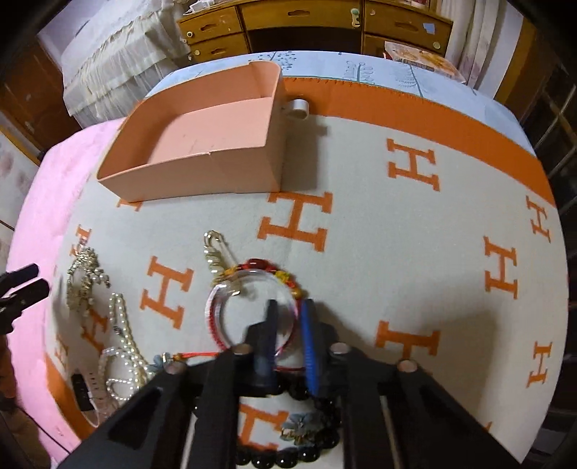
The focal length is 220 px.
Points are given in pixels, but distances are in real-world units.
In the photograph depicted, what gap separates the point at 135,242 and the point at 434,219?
24.6cm

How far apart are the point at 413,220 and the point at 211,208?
0.489ft

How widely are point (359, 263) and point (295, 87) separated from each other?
0.204m

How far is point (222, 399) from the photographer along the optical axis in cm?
5.3

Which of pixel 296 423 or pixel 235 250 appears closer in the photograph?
pixel 296 423

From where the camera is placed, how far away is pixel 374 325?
0.395 ft

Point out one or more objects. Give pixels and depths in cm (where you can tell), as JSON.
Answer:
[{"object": "gold safety pin", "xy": [214, 253], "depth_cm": 14.9}, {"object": "clear bangle", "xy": [227, 291]}, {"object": "blanket", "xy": [360, 253], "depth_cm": 13.5}, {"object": "peach box", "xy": [202, 170], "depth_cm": 13.4}, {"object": "red cord bracelet", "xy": [267, 267]}]

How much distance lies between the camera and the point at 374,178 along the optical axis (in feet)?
0.495

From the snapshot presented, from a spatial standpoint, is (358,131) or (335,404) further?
(358,131)

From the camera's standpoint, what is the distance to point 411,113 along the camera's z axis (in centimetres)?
17.0

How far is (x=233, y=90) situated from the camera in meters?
0.187

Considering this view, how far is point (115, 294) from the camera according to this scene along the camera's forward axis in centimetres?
15.0

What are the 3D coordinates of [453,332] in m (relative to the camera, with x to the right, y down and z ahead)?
(0.109, 0.056, 0.109)

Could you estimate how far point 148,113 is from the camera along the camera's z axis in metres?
0.186

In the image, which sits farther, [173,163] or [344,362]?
[173,163]

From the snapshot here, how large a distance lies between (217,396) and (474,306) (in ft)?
0.534

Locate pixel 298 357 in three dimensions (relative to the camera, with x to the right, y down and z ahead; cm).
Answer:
(0.6, 6.5, 12.1)

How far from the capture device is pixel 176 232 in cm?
15.9
